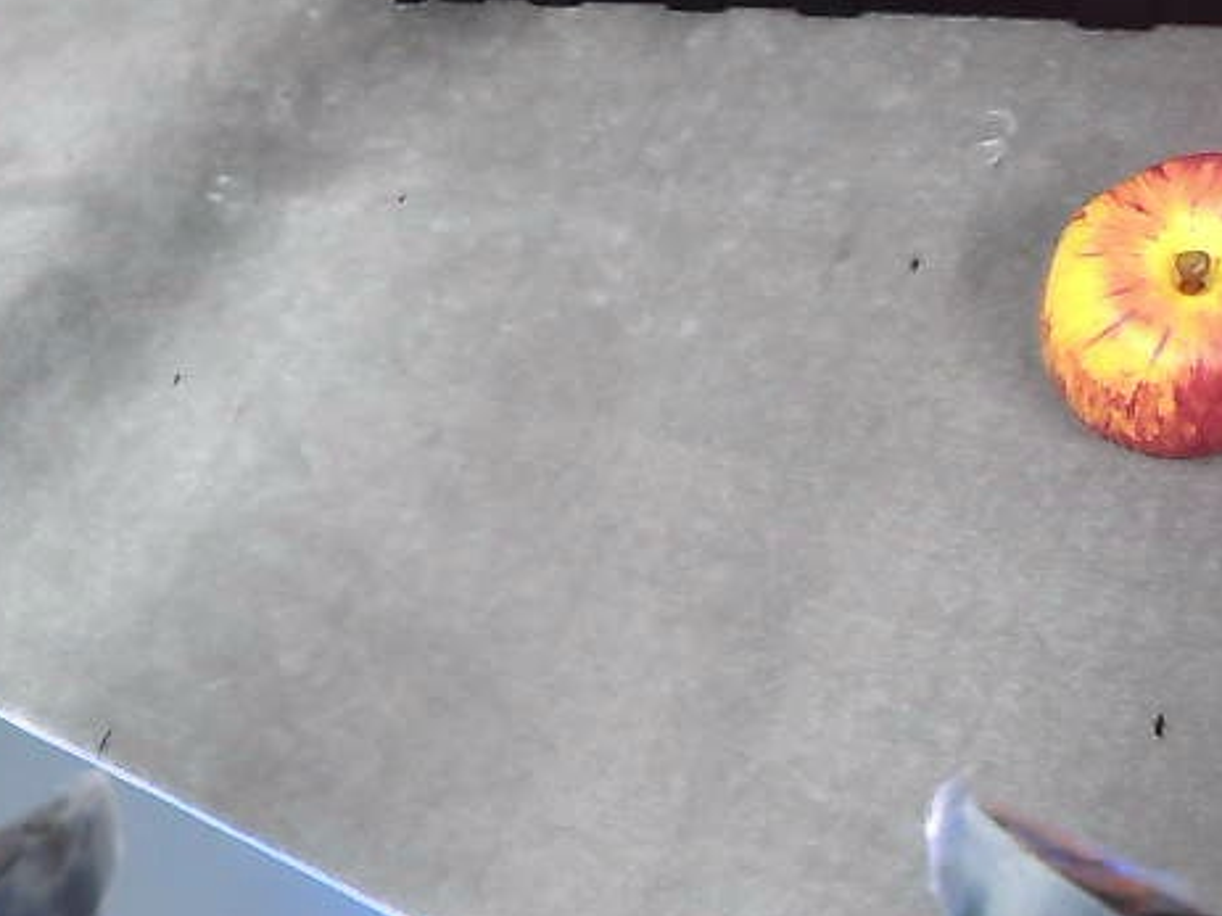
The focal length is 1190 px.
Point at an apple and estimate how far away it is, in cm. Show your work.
Position in the image: (1196, 304)
Edge pixels: (1198, 154), (1198, 455)
Span in the image = 455 - 154 = 301 px
True span ≈ 7.4 cm
Depth = focal length * true span / span in the image = 1190 * 7.4 / 301 = 29.3 cm
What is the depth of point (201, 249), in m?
0.54
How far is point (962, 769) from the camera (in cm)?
32.3
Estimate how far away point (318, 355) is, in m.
0.48
